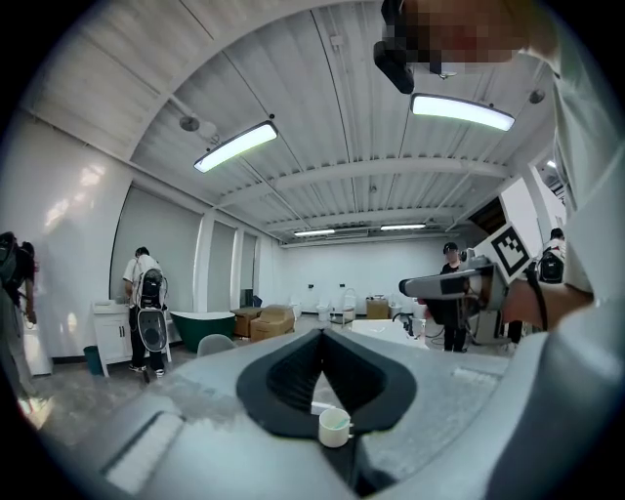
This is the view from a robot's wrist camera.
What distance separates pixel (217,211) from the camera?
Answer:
2.879 meters
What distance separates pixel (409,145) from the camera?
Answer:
1.465 meters
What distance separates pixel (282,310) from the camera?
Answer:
2.815 meters
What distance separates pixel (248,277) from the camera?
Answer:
3.895 meters
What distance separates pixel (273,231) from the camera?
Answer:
4.550 meters
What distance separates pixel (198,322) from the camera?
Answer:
1.717 meters
